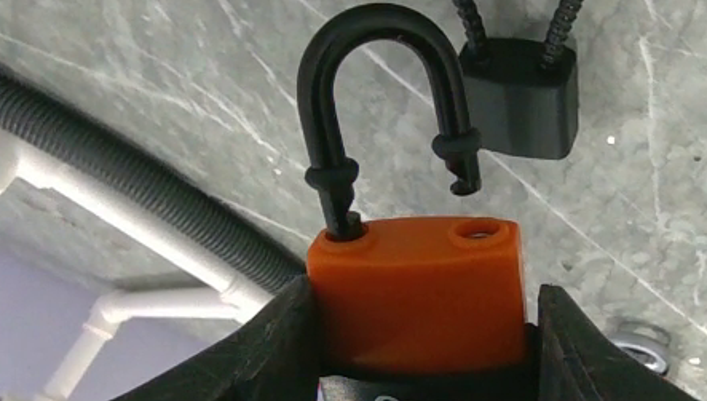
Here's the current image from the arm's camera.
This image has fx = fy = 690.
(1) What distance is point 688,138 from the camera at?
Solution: 0.197 m
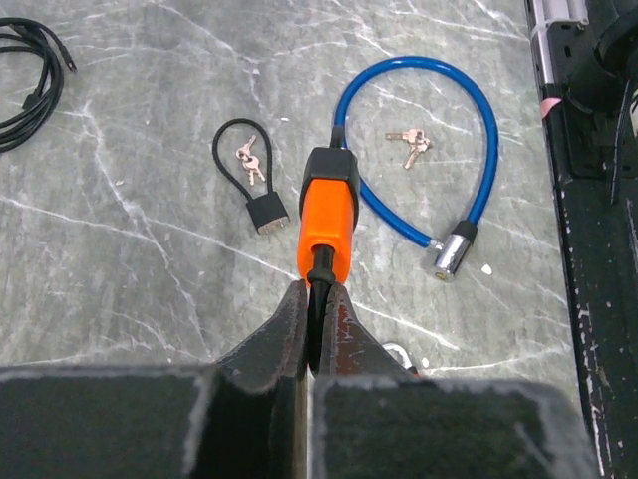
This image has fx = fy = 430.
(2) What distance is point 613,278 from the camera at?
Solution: 0.389 m
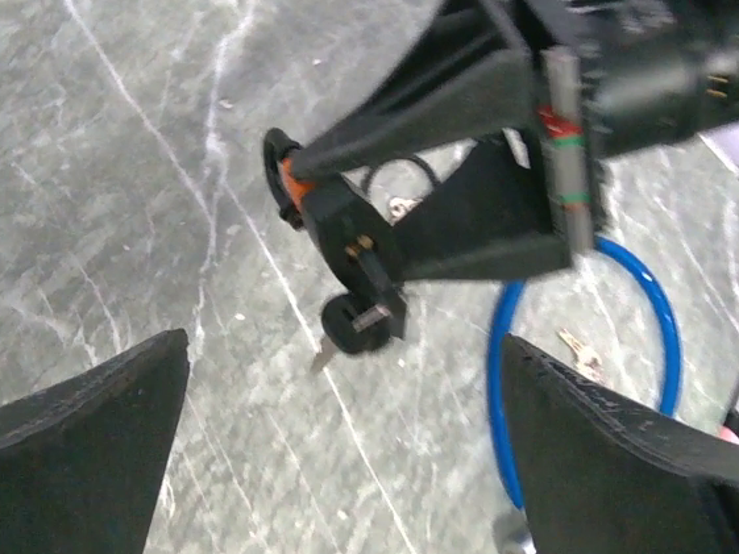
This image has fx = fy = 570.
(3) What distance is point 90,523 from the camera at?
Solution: 0.096 m
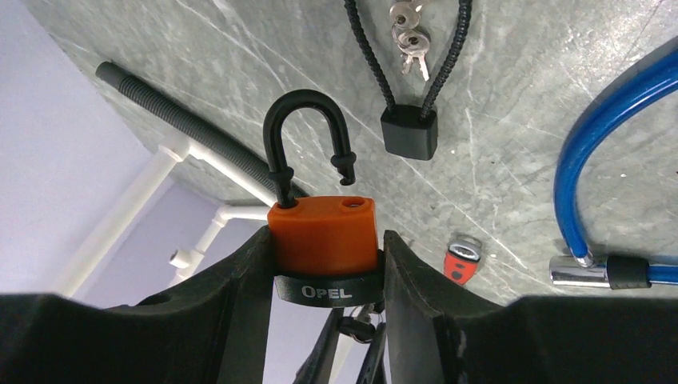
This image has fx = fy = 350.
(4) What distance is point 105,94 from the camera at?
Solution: 0.517 m
